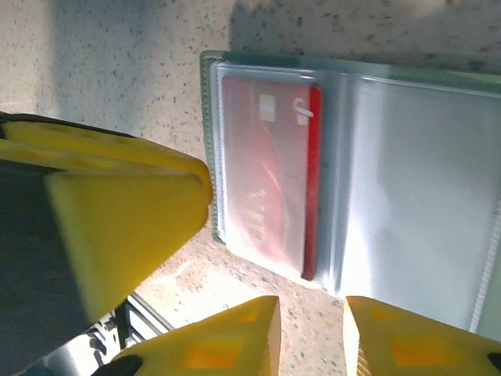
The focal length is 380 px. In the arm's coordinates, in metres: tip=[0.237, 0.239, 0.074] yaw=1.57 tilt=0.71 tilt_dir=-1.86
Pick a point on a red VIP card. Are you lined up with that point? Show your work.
Red VIP card: pixel (271, 117)
Where the gripper would land if it went straight down: (413, 235)
Error right in the image ≈ -0.062 m
Error up in the image ≈ 0.038 m
Image right, in the arm's axes = (cos(yaw), sin(yaw)) = (cos(1.57), sin(1.57)) = (0.001, 1.000)
Image up, in the arm's axes = (-sin(yaw), cos(yaw)) = (-1.000, 0.001)
Move = error right × image right + error up × image up = -0.062 × (0.001, 1.000) + 0.038 × (-1.000, 0.001) = (-0.038, -0.062) m
Target = tip + move = (0.237, 0.239) + (-0.038, -0.062) = (0.199, 0.177) m
Length of the move = √((-0.038)² + (-0.062)²) = 0.073 m
Lined up (within 0.02 m)? 0.073 ≥ 0.02, so no
